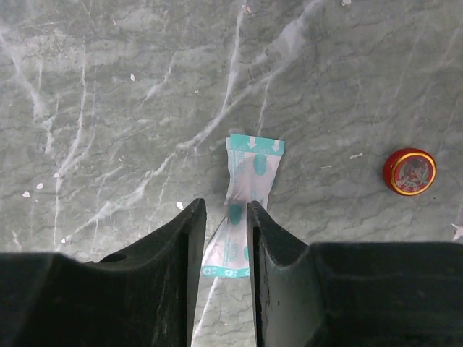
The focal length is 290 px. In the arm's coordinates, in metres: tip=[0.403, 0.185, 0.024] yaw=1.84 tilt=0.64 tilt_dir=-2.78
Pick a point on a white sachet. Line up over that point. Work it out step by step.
White sachet: pixel (253, 166)
Going straight down, the gripper lands at: (233, 195)
Gap right in the picture: about 0.011 m
Gap up in the picture: about 0.017 m
Picture right, in the arm's axes = (cos(yaw), sin(yaw)) = (cos(1.84), sin(1.84)) = (-0.266, 0.964)
Picture up, in the arm's axes = (-sin(yaw), cos(yaw)) = (-0.964, -0.266)
Move = gap right * picture right + gap up * picture up = 0.011 * (-0.266, 0.964) + 0.017 * (-0.964, -0.266) = (-0.019, 0.006) m
New position = tip + move = (0.403, 0.185) + (-0.019, 0.006) = (0.384, 0.191) m
Distance to move = sqrt((-0.019)^2 + 0.006^2) = 0.01992 m
Lined up before the move (within 0.02 m)? 0.01992 < 0.02, so yes
